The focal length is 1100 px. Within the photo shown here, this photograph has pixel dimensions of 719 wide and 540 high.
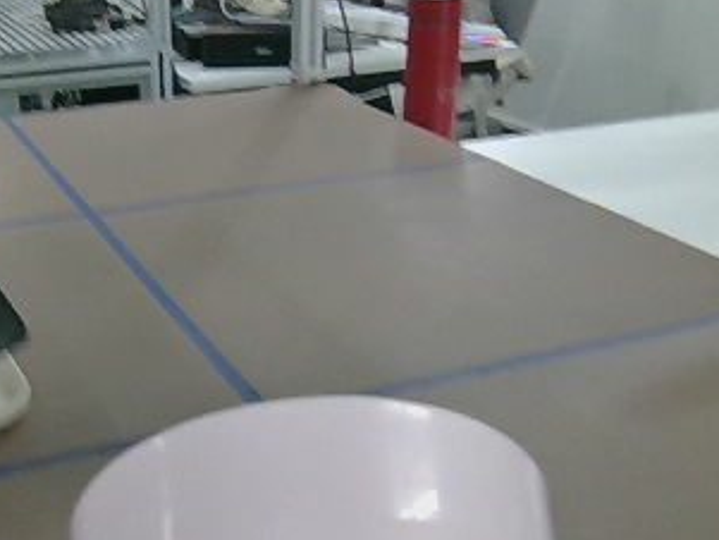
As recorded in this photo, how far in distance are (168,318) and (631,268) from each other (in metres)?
0.340

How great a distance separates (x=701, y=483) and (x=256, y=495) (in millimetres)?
475

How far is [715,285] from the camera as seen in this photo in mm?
801

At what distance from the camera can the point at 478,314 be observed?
746 millimetres

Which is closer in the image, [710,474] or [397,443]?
[397,443]

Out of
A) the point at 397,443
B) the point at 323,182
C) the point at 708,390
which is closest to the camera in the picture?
the point at 397,443

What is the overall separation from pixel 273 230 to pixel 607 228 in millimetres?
268

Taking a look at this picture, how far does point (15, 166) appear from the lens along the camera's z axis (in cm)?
106.9

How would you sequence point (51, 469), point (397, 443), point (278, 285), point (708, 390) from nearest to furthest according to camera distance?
1. point (397, 443)
2. point (51, 469)
3. point (708, 390)
4. point (278, 285)

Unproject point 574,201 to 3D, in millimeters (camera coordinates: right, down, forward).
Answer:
(183, -57, 978)

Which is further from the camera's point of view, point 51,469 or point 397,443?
point 51,469

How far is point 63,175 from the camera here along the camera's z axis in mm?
1045

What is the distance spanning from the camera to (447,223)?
92.0 centimetres

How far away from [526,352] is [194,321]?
0.708 feet

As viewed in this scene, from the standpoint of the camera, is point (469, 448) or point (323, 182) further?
point (323, 182)

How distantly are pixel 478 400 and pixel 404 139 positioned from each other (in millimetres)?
582

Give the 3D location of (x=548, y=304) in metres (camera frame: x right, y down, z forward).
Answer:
(0.127, 0.024, 0.765)

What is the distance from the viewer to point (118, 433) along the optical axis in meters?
0.585

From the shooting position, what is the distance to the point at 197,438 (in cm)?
12.8

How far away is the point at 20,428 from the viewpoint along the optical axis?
587 mm

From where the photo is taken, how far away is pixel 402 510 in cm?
12.4

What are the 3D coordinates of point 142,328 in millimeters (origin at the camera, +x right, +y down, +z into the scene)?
(-143, 38, 715)

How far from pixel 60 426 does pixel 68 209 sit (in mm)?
400
